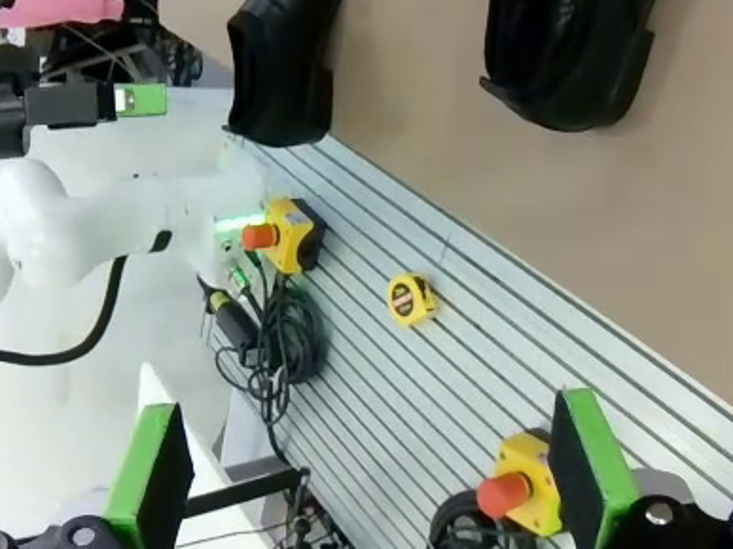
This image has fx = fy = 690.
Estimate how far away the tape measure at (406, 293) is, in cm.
80.3
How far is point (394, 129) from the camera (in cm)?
60.4
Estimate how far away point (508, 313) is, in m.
0.691
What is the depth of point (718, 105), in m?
0.367
